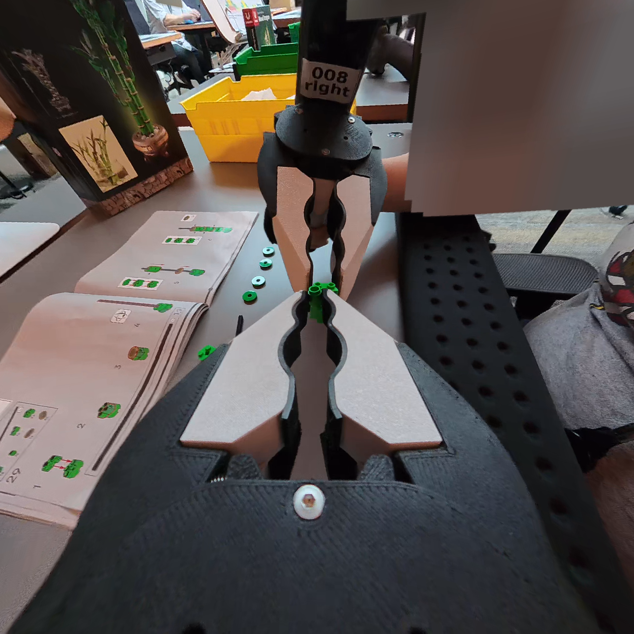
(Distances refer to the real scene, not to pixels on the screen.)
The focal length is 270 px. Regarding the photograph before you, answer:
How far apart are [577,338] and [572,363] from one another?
26 millimetres

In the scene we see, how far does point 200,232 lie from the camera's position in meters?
0.389

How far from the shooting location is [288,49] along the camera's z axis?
0.765 metres

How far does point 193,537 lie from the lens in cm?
4.6

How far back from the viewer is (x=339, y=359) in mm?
103

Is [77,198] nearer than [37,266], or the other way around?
[37,266]

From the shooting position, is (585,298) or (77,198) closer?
(585,298)

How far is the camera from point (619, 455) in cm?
18.3

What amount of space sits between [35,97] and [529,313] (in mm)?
758

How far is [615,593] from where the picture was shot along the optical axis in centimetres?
12.7

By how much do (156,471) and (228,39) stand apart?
1453 millimetres

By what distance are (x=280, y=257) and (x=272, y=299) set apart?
7.4 centimetres

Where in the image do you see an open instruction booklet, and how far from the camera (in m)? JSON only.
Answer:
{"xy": [103, 343], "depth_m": 0.257}

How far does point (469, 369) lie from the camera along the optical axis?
203 millimetres

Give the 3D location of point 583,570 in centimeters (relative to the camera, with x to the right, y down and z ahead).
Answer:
(13.3, 12.6, 13.2)

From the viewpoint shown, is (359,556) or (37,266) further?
(37,266)

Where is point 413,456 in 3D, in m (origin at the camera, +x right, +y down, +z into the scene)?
(0.022, 0.032, 0.061)

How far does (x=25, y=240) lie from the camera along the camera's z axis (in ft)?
1.309
